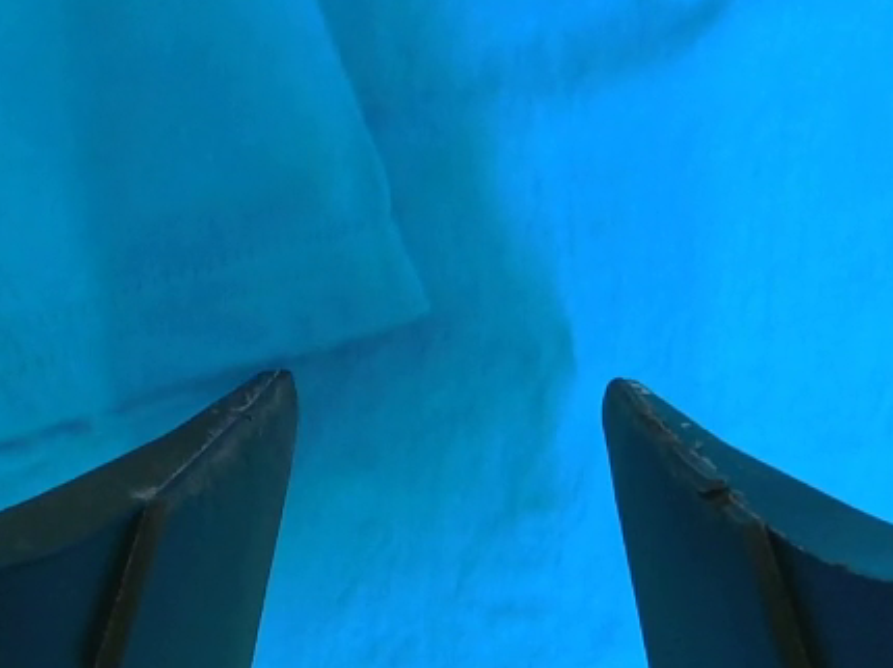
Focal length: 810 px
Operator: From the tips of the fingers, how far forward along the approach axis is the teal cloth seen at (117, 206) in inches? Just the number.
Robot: 0.7
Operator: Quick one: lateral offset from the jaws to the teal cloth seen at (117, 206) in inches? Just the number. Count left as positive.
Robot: +2.3
